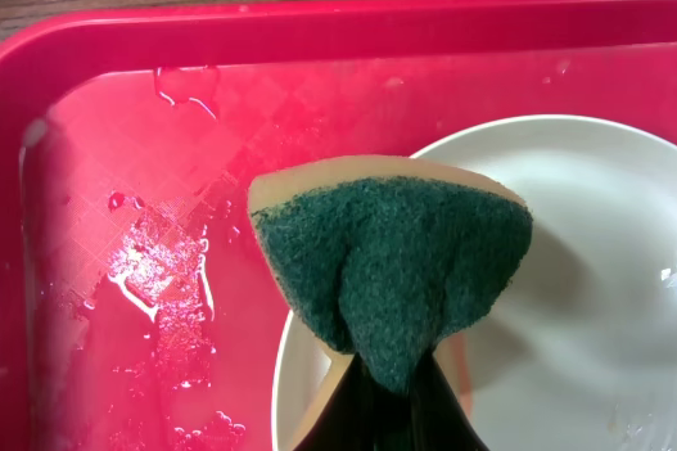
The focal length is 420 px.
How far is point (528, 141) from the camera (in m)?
0.150
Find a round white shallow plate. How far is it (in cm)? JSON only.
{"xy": [636, 342], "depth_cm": 15.4}
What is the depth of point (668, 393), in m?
0.152
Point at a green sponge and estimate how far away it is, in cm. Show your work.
Location: (393, 249)
Endpoints: (307, 325), (451, 182)
Apparent size = √((451 − 307)² + (325 − 182)²) = 203 px
True size ≈ 4.0 cm
Depth = focal length × true size / apparent size = 420 × 4.0 / 203 = 8.3 cm
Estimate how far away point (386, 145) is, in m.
0.156
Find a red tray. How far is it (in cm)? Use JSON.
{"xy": [131, 139], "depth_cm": 14.6}
